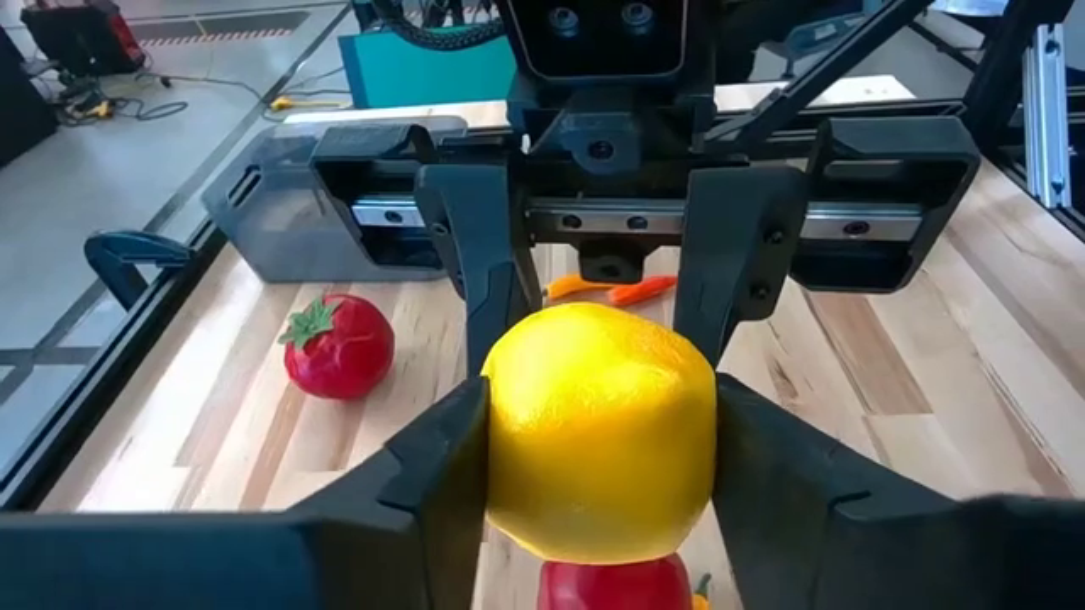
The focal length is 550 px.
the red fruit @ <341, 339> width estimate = 6.3 cm
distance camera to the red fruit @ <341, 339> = 33.3 cm
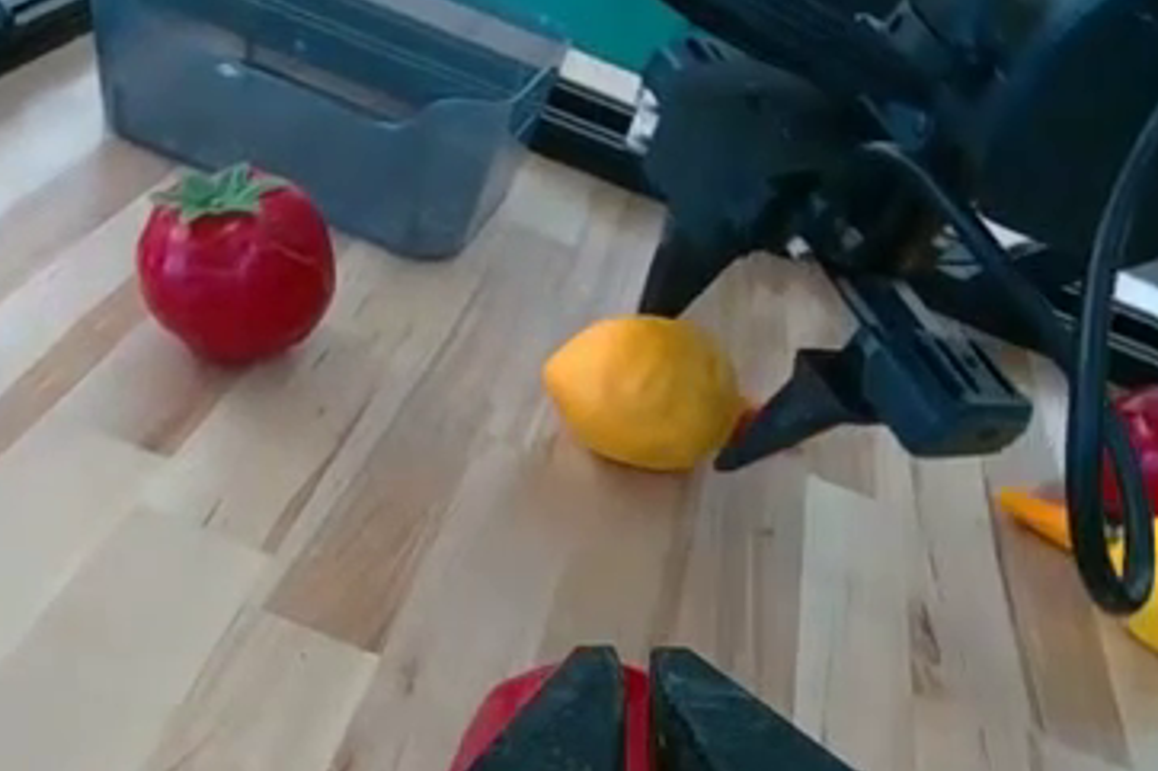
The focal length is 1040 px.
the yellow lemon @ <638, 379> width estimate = 7.1 cm
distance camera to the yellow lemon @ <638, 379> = 37.5 cm
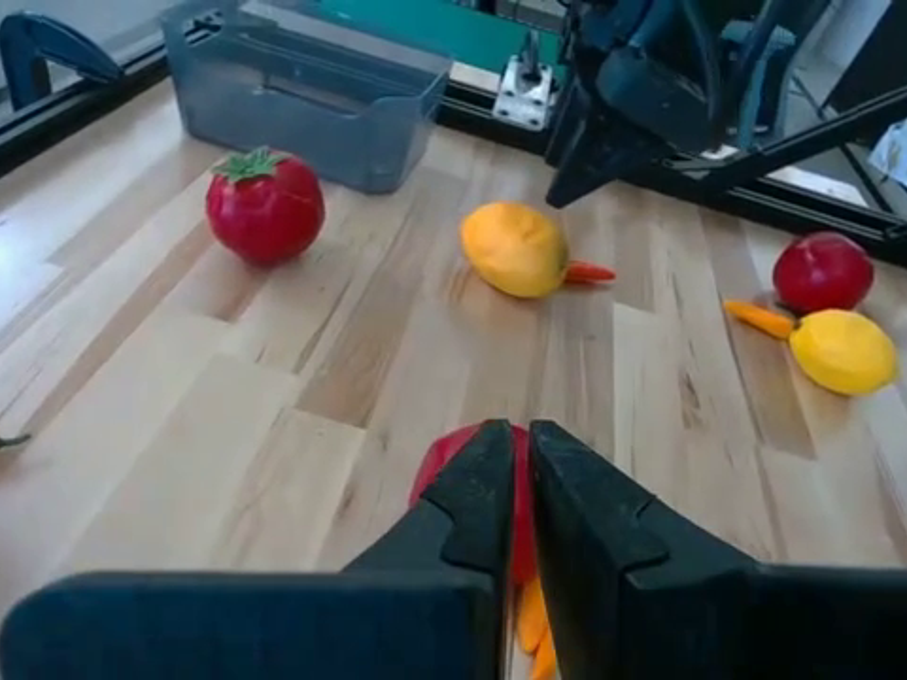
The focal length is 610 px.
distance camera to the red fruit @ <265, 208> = 34.5 cm
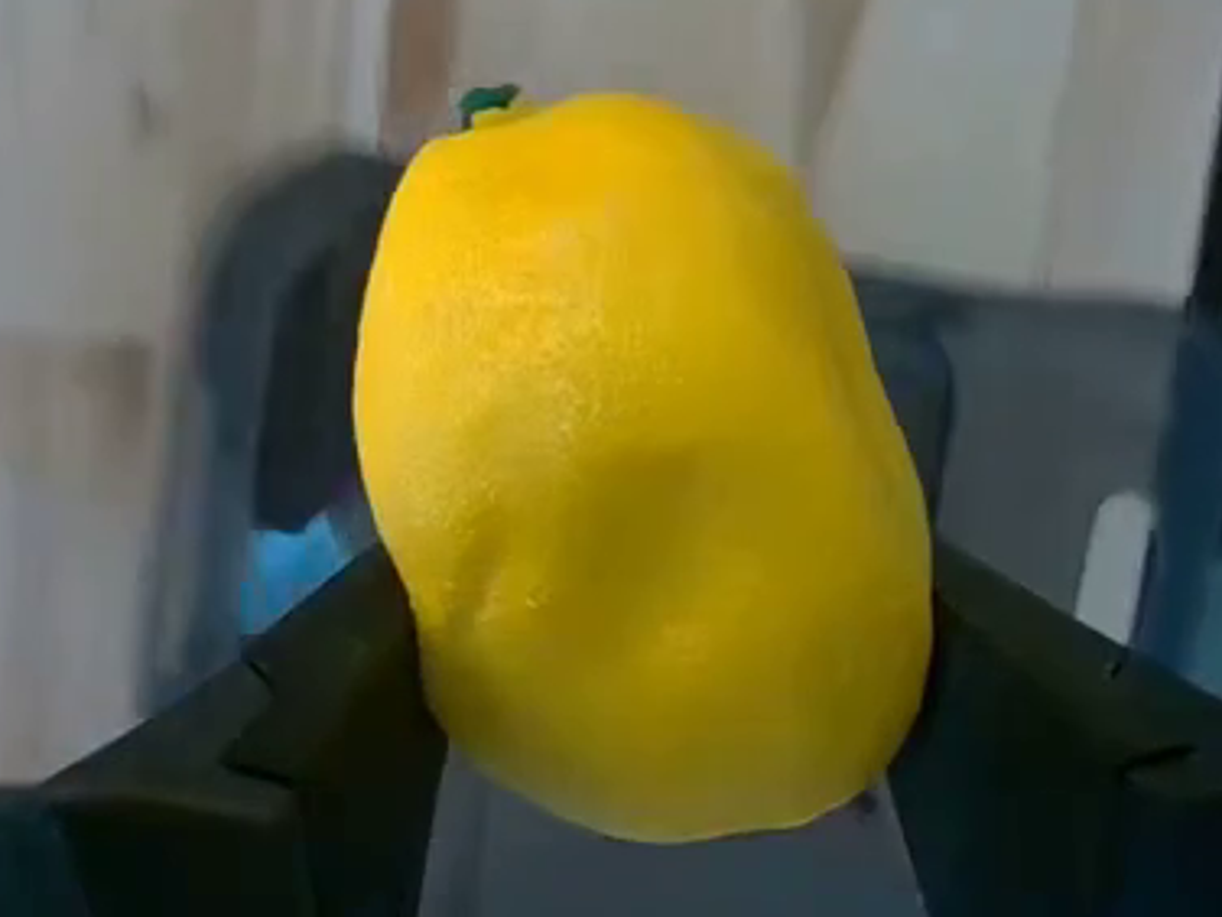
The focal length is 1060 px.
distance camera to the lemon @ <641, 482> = 8.0 cm
